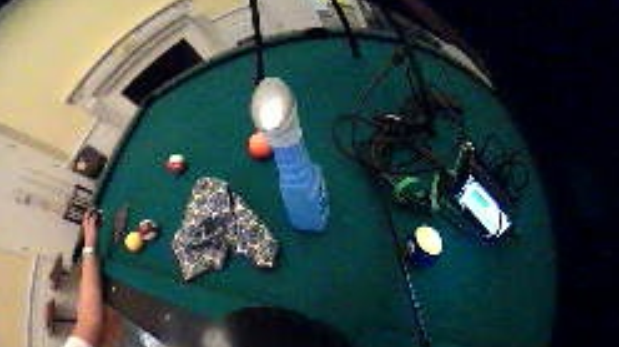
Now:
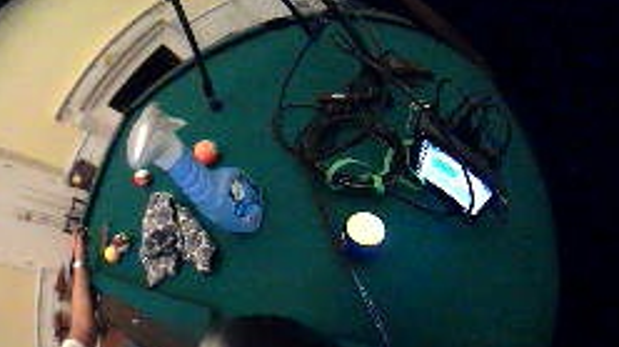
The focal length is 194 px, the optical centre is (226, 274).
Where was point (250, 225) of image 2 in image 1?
[322, 224]
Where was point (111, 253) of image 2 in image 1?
[133, 240]
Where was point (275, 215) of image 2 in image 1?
[338, 218]
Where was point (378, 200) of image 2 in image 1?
[429, 217]
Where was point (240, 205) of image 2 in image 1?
[323, 202]
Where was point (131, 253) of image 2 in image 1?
[157, 242]
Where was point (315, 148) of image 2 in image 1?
[378, 161]
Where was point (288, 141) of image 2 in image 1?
[347, 150]
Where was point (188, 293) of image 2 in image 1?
[238, 289]
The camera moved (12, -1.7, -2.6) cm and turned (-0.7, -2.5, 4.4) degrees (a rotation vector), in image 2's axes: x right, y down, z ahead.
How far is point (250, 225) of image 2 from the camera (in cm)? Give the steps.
Match in image 1: (322, 224)
Lens distortion: too large to triangulate
Depth by eye ~ 30.6 cm
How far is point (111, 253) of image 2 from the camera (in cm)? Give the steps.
Match in image 1: (133, 240)
Lens distortion: too large to triangulate
Depth by eye ~ 57.0 cm
